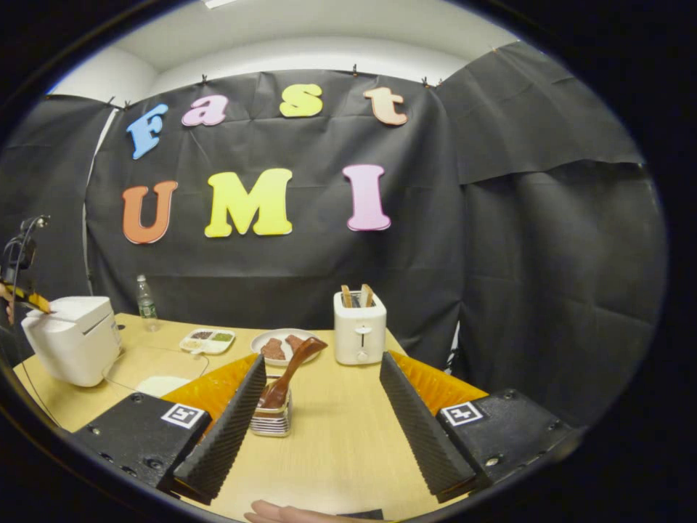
Compare the depth of pixel <320, 334> and pixel <295, 264>. Which is farther?
Answer: pixel <295, 264>
depth from camera for the table at <332, 443>
Answer: 10.4 inches
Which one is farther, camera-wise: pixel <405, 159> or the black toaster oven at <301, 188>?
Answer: not in the image
